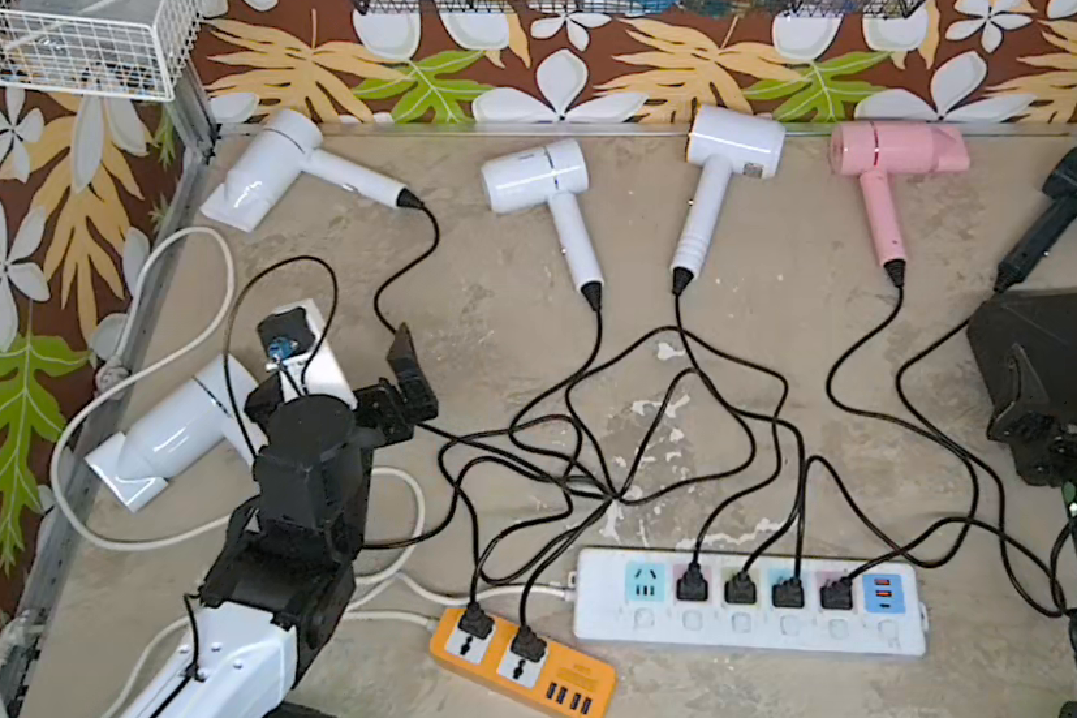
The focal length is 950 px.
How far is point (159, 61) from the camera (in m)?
0.79
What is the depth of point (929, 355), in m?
1.03
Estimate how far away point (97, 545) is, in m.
0.89
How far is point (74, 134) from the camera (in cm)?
99.5
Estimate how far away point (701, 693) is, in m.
0.82
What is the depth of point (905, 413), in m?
0.98
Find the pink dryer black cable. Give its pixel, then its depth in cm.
(788, 593), 81.4 cm
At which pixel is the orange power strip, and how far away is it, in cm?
(558, 682), 79.2 cm
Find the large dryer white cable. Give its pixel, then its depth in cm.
(67, 514), 91.8 cm
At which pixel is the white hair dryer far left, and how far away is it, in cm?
(284, 150), 114.2 cm
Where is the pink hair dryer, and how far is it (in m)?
(875, 151), 1.135 m
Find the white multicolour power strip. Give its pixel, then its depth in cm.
(623, 594), 83.8 cm
